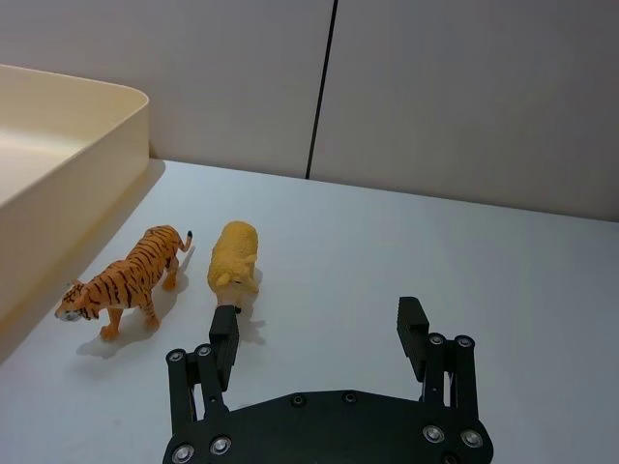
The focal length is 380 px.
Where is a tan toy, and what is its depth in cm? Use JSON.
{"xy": [235, 250], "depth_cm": 24.4}
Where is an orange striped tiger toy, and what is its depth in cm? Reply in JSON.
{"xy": [123, 287], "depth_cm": 21.6}
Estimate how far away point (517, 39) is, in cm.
37.4
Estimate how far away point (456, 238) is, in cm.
40.9
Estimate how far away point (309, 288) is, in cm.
31.3
